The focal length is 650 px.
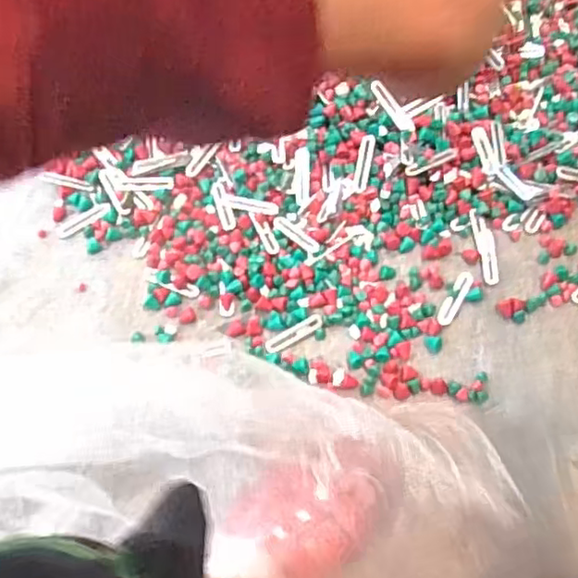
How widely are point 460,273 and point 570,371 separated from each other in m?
0.134

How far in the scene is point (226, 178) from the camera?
2.223 feet

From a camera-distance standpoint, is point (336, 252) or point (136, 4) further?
point (336, 252)

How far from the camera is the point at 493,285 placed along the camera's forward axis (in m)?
0.625

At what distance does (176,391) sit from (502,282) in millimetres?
327

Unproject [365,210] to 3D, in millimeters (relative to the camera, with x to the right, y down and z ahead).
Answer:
(79, -81, 660)

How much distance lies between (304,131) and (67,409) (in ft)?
1.180

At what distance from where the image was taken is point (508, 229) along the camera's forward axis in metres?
0.650

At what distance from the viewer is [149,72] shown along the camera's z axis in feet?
0.349

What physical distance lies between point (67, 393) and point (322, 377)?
23.1 cm

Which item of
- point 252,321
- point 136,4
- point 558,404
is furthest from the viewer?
point 252,321

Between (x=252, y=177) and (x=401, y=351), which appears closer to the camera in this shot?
(x=401, y=351)

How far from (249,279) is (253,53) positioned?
524mm

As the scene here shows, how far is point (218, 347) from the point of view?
60.9cm

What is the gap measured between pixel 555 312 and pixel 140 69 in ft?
1.893

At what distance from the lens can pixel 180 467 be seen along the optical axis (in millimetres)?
490

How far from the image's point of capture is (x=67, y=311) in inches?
25.07

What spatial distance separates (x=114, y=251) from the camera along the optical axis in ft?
2.164

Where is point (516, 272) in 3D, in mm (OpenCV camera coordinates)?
(223, -16, 629)

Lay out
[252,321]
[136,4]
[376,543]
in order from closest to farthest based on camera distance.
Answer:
1. [136,4]
2. [376,543]
3. [252,321]

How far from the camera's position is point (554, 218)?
25.58 inches

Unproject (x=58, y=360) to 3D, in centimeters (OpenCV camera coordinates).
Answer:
(-21.7, 6.7, 61.3)
